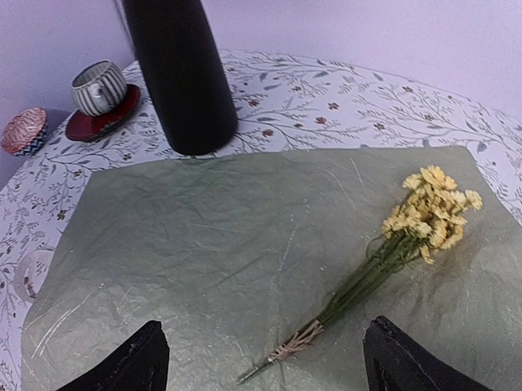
Q1. Compared with the black vase at column 174, row 46, does the striped cup at column 100, row 85 need the focus ring turned more toward minimum focus?
[A] yes
[B] no
A1. [B]

Q2. To get the black vase at column 174, row 46 sharp after focusing on the striped cup at column 100, row 85, would the focus have to move farther out?
[A] yes
[B] no
A2. [B]

Q3. The black vase at column 174, row 46 would vanish from the frame earliest under a pan in which direction, right or left?
[A] right
[B] left
A3. [A]

Q4. If a wipe transition reveals the image starting from the left edge, is the gripper revealed after or before the black vase at column 174, row 46?
[A] after
[B] before
A4. [A]

